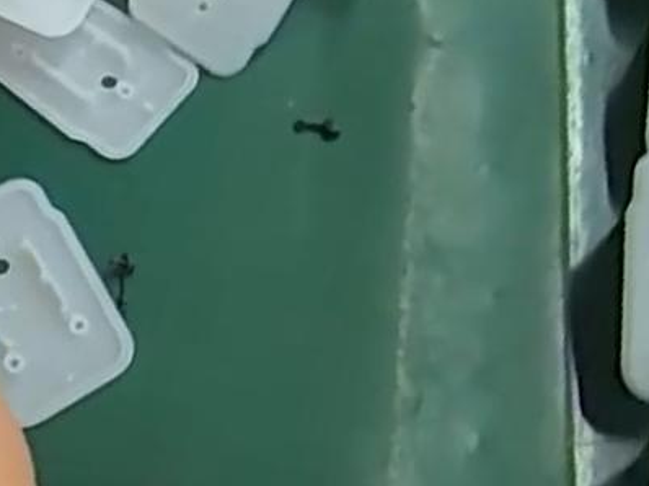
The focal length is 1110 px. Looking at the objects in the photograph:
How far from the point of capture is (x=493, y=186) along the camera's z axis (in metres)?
0.34

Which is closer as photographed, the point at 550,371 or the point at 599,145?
the point at 550,371

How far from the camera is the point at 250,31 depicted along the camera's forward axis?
35.3 centimetres

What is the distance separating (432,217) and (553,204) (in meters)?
0.04

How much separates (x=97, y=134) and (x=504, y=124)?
128 mm

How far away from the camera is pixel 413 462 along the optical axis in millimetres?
309

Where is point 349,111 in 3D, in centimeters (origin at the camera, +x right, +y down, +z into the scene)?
(0.8, -4.1, 34.8)

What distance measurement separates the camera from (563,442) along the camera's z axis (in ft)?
1.04

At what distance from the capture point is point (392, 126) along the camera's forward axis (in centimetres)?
34.7

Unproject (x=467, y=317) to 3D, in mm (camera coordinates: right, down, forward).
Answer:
(41, 21, 327)

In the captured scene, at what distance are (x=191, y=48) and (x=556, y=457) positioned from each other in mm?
165

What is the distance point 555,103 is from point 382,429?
0.417 feet

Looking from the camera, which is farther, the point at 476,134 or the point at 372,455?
the point at 476,134

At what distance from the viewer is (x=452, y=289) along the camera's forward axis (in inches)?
12.99

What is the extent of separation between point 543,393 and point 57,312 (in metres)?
0.14

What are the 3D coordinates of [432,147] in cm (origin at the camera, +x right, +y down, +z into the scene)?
(3.3, -3.0, 34.8)

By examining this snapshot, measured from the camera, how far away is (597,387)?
357 mm

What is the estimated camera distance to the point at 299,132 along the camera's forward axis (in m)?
0.35

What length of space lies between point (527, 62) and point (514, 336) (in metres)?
0.10

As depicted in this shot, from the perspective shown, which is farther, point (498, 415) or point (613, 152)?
point (613, 152)

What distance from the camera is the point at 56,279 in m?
0.32
